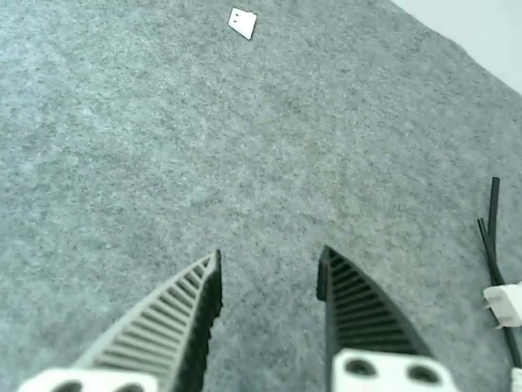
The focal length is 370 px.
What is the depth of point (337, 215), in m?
0.234
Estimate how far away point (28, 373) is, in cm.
15.7
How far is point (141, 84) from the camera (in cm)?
24.1
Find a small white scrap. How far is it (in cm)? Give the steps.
Pixel: (242, 22)
Opposite edges: (228, 19), (254, 27)
Size in pixels = √((254 − 228)² + (27 − 19)²) = 27 px
Actual size ≈ 2.1 cm
Depth = focal length × actual size ÷ size in pixels = 370 × 2.1 ÷ 27 = 28.8 cm
